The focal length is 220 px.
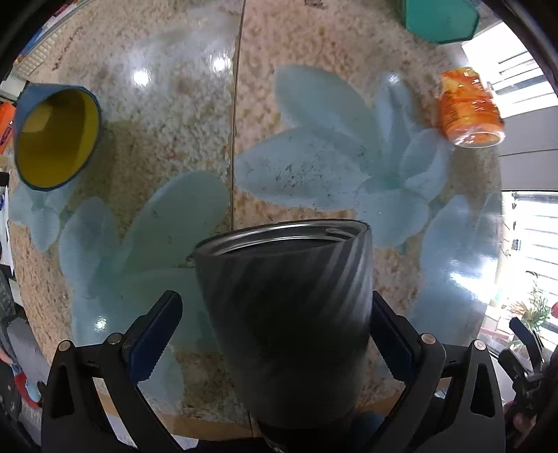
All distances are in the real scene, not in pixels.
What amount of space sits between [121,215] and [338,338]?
0.153 metres

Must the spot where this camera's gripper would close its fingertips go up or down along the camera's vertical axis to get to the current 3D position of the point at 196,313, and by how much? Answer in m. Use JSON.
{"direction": "down", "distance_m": 0.024}

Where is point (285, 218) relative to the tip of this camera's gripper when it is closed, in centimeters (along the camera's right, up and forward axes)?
(0.7, 4.3, 0.5)

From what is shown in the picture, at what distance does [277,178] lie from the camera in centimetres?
13.2

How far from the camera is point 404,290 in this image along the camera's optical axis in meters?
0.149

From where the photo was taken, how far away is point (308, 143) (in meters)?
0.131

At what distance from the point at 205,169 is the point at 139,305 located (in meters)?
0.113

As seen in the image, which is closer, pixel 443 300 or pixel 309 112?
pixel 309 112

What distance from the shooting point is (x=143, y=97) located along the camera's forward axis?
4.55 inches

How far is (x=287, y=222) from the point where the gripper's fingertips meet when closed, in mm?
41

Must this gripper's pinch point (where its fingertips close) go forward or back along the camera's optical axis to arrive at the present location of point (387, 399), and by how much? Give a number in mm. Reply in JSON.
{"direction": "forward", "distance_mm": 36}

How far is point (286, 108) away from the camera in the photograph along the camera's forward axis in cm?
12.7

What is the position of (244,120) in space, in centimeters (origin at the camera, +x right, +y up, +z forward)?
(-2.0, 7.3, 12.6)

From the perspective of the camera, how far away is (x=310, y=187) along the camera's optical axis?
5.28 inches

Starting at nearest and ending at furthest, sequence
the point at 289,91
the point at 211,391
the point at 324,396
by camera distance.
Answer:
1. the point at 324,396
2. the point at 289,91
3. the point at 211,391

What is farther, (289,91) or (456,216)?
(456,216)

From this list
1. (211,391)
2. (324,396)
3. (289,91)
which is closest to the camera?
(324,396)

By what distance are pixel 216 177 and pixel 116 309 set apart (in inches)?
5.35

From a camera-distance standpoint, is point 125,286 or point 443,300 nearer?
point 125,286

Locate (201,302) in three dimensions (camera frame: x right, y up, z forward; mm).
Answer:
(-51, -49, 137)

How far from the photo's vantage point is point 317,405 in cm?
7.3

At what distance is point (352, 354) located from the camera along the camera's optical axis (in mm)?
77

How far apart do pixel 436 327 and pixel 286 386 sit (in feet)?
0.625

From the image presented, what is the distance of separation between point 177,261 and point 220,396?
0.132 m

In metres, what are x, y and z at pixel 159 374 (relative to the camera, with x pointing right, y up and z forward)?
(-0.104, -0.130, 0.141)

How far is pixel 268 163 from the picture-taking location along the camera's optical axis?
13.0 centimetres
